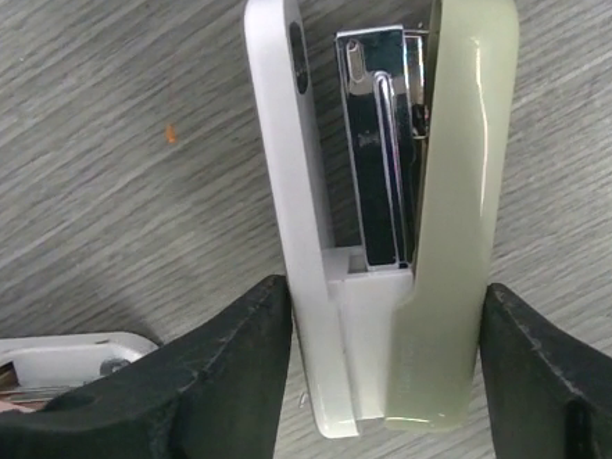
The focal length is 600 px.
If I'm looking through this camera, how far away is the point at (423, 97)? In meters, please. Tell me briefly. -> The point at (423, 97) is at a depth of 0.122 meters.
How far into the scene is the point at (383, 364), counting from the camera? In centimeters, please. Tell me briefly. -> The estimated depth of the point at (383, 364) from the camera is 13.6 centimeters.
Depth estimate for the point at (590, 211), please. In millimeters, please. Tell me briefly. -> The point at (590, 211) lies at roughly 146 millimeters from the camera.
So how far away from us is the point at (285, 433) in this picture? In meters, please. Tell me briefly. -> The camera sees the point at (285, 433) at a depth of 0.178 meters.
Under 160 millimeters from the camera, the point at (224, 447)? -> Yes.
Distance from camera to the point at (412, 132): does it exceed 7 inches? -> No.
